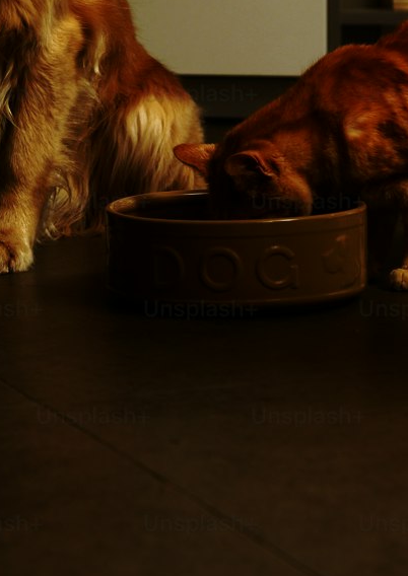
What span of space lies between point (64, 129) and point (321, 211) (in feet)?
1.56

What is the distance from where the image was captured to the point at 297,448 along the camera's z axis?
1.24 metres

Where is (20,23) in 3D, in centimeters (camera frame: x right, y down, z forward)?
(-26, -38, 196)

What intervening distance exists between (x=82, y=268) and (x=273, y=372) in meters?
0.63

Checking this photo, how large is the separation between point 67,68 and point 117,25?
16 cm

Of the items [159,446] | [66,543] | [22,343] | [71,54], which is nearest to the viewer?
[66,543]

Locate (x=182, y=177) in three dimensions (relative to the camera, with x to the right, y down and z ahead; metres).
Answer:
(-0.04, -0.18, 2.26)

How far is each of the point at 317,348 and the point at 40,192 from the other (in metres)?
0.65

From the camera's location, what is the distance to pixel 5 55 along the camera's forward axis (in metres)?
1.99

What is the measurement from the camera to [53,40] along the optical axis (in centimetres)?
200

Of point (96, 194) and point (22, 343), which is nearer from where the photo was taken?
point (22, 343)

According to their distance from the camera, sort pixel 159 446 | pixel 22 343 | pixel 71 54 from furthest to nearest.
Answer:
pixel 71 54
pixel 22 343
pixel 159 446

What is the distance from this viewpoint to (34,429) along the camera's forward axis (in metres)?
1.30

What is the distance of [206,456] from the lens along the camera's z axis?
4.01 ft

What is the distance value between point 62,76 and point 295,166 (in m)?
0.47

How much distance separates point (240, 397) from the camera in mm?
1398

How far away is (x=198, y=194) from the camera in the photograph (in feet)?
6.17

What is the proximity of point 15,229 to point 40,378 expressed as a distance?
0.60m

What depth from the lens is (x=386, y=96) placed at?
5.66 feet

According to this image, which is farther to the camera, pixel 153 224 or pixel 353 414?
pixel 153 224

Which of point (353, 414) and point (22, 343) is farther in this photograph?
point (22, 343)

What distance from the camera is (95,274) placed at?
2004 millimetres

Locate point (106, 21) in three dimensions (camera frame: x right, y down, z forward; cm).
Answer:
(-15, -41, 210)
